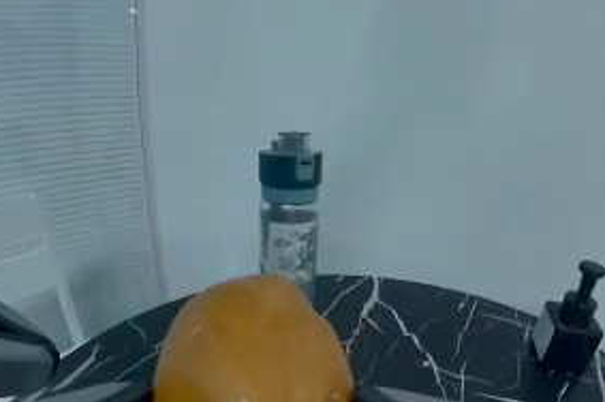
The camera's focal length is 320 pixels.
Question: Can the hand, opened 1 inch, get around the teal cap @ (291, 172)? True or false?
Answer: False

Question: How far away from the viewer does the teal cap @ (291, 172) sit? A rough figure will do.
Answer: 32 centimeters

